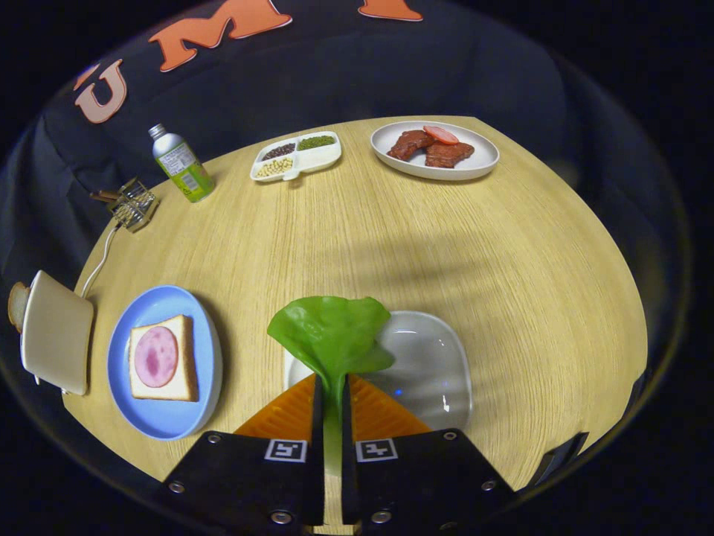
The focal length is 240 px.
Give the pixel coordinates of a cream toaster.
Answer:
(57, 331)

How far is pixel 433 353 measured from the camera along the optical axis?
0.168m

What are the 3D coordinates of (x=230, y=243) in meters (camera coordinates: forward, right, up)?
(0.295, -0.168, 0.040)

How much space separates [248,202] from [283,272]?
0.181 meters

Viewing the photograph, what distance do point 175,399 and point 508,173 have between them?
53.4 centimetres

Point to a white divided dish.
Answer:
[297, 155]

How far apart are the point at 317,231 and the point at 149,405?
0.322 metres

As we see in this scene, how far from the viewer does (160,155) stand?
266mm

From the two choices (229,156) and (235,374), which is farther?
(229,156)

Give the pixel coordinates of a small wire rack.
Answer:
[132, 202]

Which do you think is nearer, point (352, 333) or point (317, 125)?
point (352, 333)

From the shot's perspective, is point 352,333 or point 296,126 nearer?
point 352,333

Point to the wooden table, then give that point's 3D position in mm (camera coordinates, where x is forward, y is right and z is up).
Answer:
(445,246), at (239, 92, 26)

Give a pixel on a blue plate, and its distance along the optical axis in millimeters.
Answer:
(168,417), 149 millimeters

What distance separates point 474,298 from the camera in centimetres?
20.1

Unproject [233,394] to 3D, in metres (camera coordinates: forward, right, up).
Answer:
(0.176, -0.111, -0.135)

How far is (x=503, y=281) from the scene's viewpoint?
205mm

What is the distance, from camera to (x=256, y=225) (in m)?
0.306

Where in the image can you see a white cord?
(100,260)

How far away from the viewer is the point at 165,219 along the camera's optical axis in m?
0.377

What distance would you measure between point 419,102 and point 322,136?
0.309 meters

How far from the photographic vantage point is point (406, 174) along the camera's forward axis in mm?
315

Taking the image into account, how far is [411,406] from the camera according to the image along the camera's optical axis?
0.147 m
